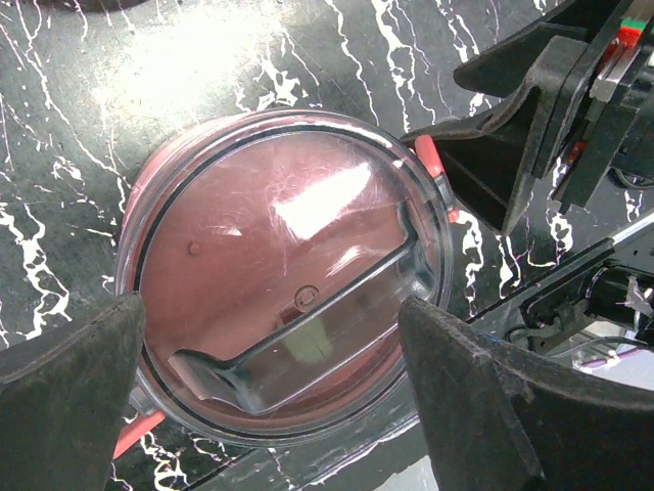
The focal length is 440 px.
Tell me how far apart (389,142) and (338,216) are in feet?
0.12

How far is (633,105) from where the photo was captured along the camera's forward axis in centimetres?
16.5

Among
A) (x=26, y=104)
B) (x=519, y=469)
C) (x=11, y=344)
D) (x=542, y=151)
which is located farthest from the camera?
(x=11, y=344)

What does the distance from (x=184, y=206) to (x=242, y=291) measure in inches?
1.60

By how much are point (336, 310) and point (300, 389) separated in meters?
0.03

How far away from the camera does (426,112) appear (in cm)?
38.9

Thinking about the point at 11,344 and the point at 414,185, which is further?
the point at 11,344

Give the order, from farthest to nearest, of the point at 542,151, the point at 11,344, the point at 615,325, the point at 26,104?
1. the point at 615,325
2. the point at 11,344
3. the point at 26,104
4. the point at 542,151

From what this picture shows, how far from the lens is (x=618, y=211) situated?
512mm

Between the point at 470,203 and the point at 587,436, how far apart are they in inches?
7.59

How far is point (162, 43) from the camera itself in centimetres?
29.4

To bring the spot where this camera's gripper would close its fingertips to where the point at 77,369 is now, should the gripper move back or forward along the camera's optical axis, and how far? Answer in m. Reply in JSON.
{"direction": "back", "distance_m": 0.054}

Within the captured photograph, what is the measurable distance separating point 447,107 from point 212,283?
0.989ft

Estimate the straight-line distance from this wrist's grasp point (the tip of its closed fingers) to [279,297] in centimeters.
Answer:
2.6

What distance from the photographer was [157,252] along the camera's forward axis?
15.8cm

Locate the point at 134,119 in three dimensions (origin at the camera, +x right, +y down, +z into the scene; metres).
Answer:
(-0.136, -0.089, 0.298)

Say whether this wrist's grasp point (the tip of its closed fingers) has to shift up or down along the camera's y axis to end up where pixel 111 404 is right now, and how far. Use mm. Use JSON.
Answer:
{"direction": "down", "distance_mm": 25}

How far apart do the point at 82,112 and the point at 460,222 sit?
332 millimetres

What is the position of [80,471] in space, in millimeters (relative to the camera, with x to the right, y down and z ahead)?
(-57, 52, 95)

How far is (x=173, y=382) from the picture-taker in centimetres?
16.4

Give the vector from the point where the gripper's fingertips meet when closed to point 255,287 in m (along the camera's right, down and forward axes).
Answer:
(-0.009, -0.002, 0.026)

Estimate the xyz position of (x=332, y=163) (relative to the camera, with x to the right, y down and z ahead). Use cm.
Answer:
(0.2, -3.2, 17.4)

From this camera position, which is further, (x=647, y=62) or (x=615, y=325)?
(x=615, y=325)

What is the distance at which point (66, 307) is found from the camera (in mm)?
308

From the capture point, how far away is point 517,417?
80 millimetres

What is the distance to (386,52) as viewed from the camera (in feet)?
1.19

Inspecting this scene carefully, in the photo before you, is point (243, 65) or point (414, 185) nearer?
point (414, 185)
